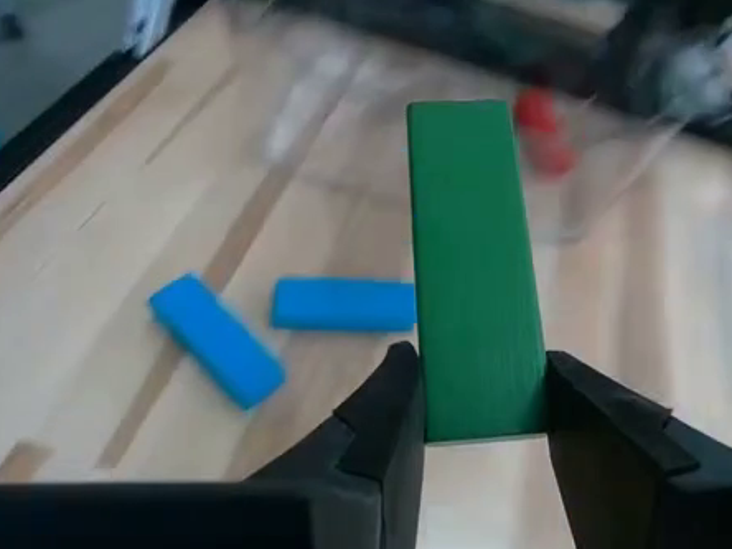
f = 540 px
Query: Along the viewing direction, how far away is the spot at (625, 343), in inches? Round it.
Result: ~12 inches.
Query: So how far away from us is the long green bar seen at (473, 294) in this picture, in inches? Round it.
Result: ~4 inches.
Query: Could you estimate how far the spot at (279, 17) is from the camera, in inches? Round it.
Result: ~18 inches.
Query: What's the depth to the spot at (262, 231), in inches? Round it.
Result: ~13 inches.
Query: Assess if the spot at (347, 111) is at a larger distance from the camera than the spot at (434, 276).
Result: Yes.
